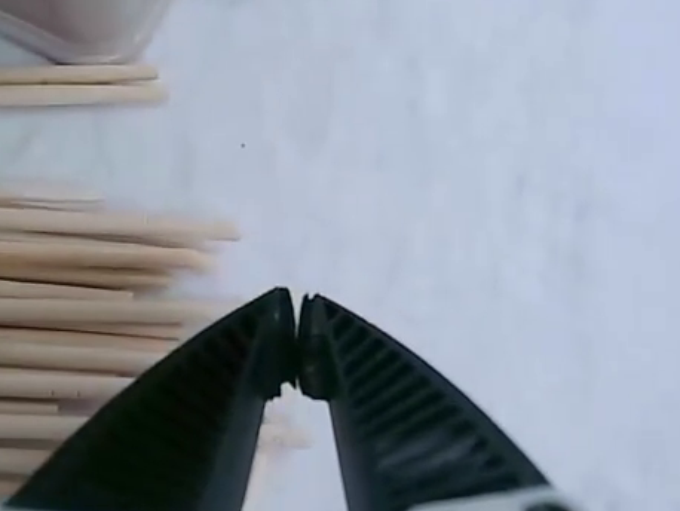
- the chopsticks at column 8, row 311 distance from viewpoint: 15.9 cm
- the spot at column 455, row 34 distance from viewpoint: 21.9 cm
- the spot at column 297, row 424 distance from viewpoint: 17.0 cm
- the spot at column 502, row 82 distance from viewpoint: 21.7 cm
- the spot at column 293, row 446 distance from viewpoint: 16.8 cm
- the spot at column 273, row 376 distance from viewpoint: 12.2 cm
